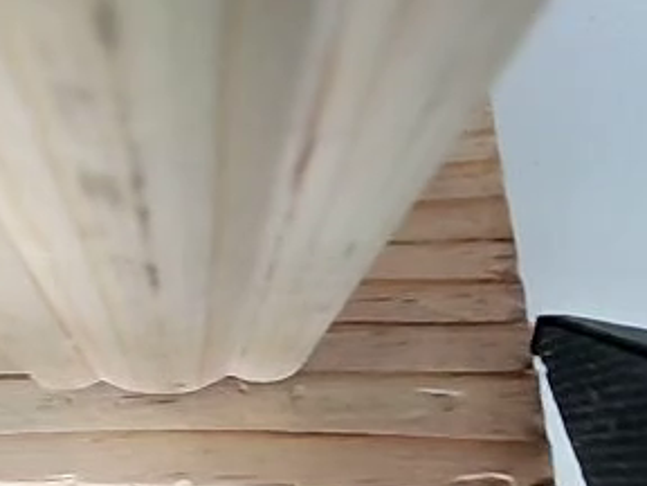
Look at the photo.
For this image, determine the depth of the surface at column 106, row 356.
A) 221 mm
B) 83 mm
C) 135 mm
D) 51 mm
B
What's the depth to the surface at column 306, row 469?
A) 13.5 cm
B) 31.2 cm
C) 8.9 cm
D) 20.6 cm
C
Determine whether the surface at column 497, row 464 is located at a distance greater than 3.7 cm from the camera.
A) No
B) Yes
B
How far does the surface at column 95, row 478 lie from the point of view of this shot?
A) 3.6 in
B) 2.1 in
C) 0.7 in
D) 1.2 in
A
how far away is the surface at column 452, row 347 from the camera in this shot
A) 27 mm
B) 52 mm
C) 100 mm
C
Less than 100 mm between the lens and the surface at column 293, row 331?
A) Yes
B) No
A
